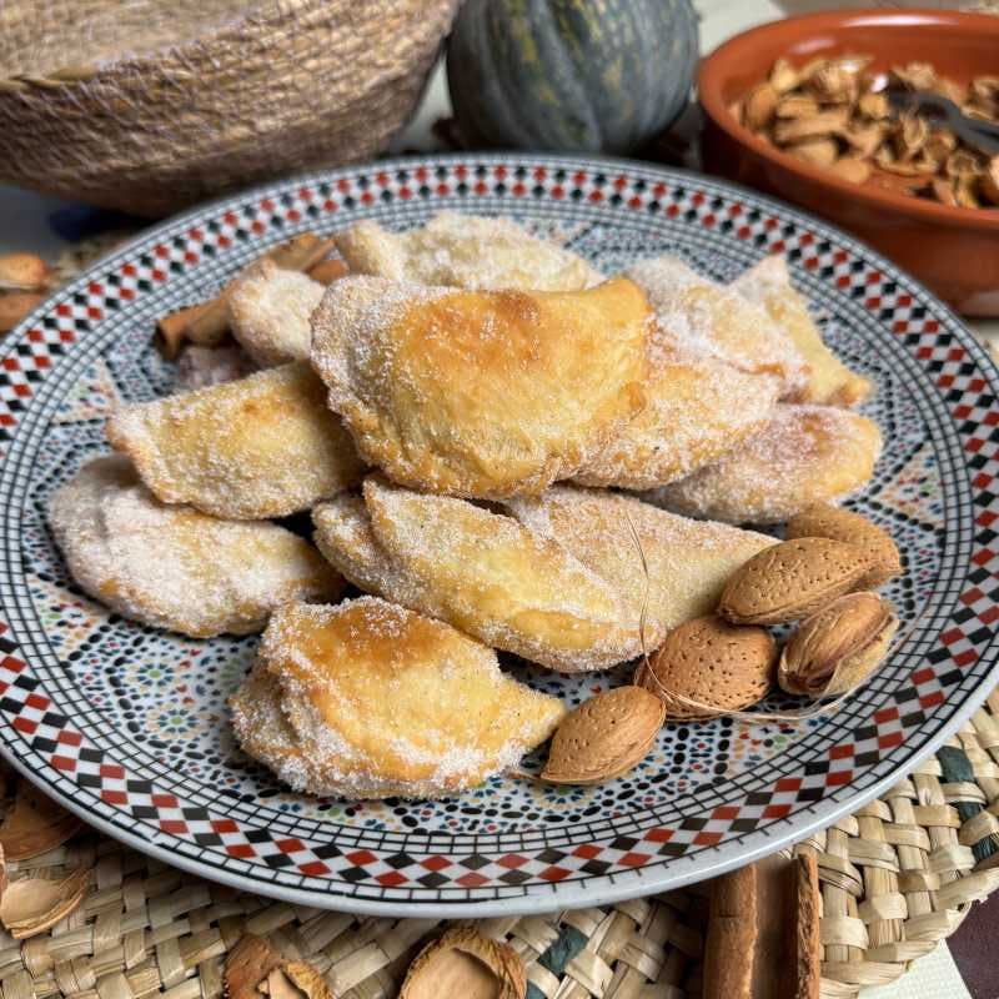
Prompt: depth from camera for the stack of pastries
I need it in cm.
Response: 36.4 cm

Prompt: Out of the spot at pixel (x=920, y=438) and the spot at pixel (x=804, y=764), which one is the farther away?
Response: the spot at pixel (x=920, y=438)

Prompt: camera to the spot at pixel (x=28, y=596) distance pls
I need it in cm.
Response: 38.6 cm

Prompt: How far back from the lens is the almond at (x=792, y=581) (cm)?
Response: 36.2 cm

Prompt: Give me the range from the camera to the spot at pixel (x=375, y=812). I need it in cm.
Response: 34.6 cm

